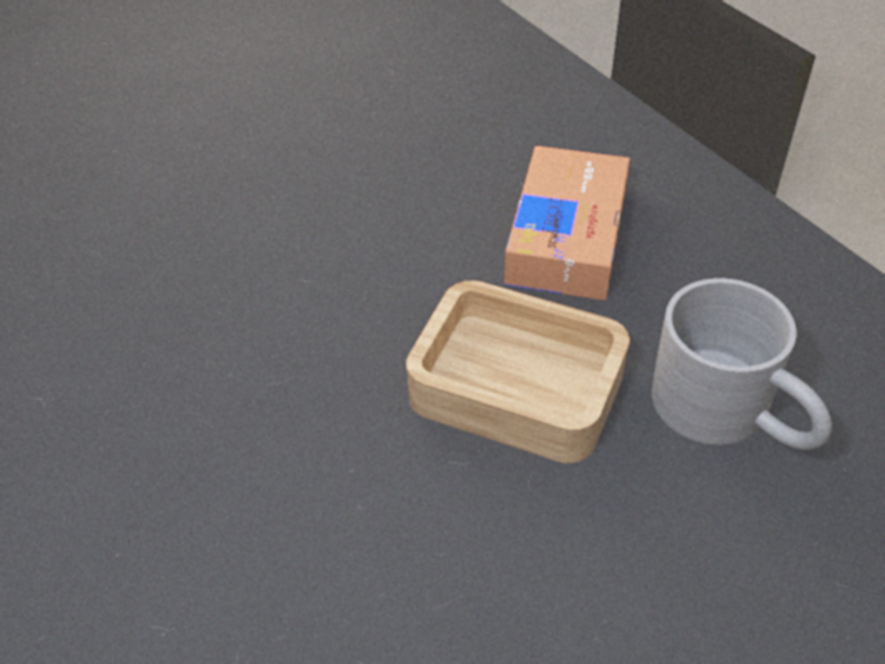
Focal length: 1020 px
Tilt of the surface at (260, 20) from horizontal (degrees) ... 0 degrees
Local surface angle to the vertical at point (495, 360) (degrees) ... 90 degrees
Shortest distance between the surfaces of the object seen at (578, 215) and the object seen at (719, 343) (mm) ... 67 mm
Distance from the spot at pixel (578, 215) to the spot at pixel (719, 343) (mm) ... 136 mm
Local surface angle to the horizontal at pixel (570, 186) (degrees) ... 0 degrees
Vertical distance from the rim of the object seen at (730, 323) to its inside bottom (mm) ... 60 mm
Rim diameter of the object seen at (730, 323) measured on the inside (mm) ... 67 mm
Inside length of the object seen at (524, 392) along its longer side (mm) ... 104 mm
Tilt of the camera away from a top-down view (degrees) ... 43 degrees
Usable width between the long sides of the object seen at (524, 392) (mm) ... 76 mm
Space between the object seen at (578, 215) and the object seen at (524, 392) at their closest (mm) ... 35 mm
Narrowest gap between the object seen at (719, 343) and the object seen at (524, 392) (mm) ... 19 mm
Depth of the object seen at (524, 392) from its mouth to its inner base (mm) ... 24 mm
